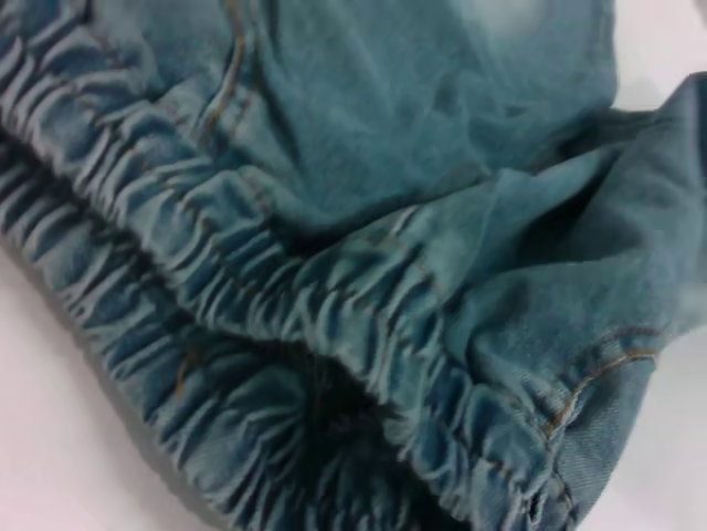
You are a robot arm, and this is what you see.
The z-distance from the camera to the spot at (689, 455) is 359 mm.
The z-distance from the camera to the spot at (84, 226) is 158 mm.
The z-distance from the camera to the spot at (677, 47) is 593 mm.
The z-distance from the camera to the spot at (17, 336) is 150 mm.
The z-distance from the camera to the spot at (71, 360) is 156 mm.
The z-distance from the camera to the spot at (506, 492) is 185 mm.
